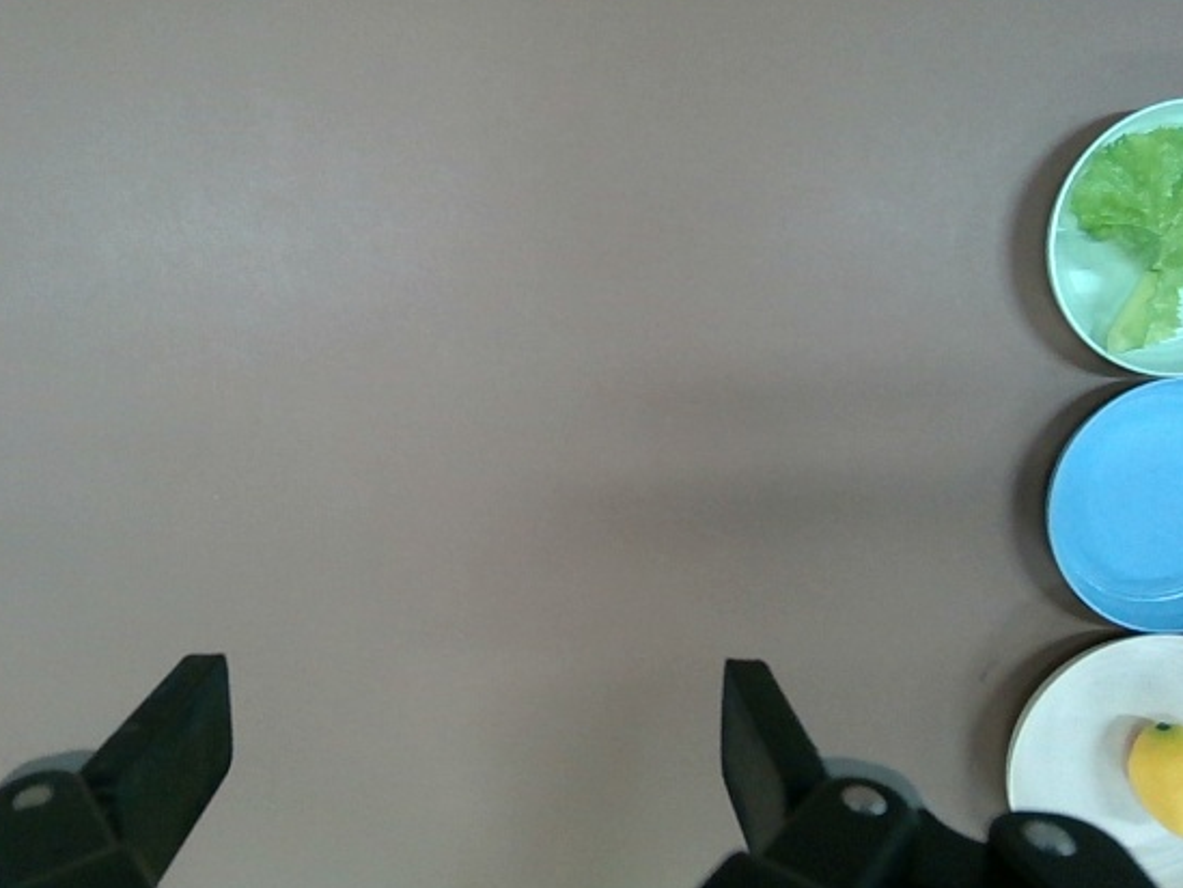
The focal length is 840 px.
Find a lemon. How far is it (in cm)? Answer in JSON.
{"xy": [1175, 779], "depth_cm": 61.0}
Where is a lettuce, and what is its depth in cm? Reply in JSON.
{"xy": [1151, 199], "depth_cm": 60.1}
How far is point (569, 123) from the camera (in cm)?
60.6
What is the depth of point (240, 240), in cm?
61.2
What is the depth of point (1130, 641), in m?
0.635
